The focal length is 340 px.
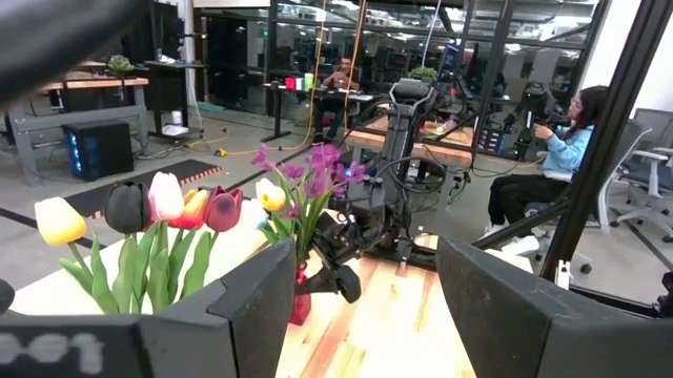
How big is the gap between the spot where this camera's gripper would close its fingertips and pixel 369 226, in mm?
496

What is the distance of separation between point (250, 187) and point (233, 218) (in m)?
3.00

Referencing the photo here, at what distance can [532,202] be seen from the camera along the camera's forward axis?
2280 millimetres

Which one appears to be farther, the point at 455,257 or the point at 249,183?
the point at 249,183

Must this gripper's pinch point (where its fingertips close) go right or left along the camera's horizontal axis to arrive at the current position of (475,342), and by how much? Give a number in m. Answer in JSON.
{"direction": "right", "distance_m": 0.023}

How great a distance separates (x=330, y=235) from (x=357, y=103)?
3.75 m

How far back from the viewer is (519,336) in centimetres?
6.6

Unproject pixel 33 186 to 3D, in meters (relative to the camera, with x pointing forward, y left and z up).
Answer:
(2.736, 2.481, 0.048)

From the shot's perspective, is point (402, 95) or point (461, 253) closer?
point (461, 253)

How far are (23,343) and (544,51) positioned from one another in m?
5.11

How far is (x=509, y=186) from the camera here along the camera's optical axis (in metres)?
2.37

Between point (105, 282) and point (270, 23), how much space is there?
5.29 meters

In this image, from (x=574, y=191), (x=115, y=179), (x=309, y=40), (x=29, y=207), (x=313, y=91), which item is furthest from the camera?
(x=309, y=40)

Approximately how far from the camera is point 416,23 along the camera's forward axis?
14.361 ft

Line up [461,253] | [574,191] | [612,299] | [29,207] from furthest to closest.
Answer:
1. [29,207]
2. [612,299]
3. [574,191]
4. [461,253]

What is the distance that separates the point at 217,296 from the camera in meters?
0.07

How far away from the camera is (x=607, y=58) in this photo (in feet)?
12.64

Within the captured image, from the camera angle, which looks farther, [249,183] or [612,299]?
[249,183]

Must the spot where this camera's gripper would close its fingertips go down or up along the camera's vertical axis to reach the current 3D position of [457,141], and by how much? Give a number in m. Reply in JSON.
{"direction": "up", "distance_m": 0.339}

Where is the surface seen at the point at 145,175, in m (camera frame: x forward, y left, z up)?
(3.212, 1.831, 0.156)

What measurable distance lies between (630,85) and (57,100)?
3.77m

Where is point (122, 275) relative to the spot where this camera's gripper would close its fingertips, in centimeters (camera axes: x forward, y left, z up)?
(18.8, 20.1, -5.5)

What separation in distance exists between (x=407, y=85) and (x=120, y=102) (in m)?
3.59

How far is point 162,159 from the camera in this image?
3.68 metres

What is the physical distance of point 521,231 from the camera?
724 millimetres

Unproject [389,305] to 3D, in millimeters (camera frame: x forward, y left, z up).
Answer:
(690, -103, -229)

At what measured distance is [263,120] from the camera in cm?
561.1
